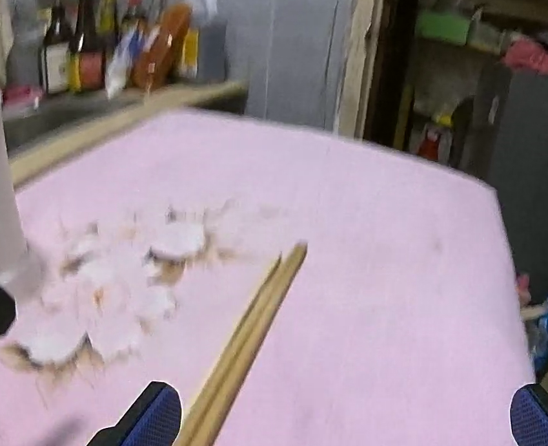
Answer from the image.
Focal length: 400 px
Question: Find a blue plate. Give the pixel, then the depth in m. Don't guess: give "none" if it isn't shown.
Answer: none

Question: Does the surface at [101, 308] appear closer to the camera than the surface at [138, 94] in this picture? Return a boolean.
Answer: True

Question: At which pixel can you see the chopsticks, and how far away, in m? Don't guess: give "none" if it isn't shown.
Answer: [223, 390], 0.173 m

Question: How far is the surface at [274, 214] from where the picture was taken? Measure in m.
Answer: 0.319

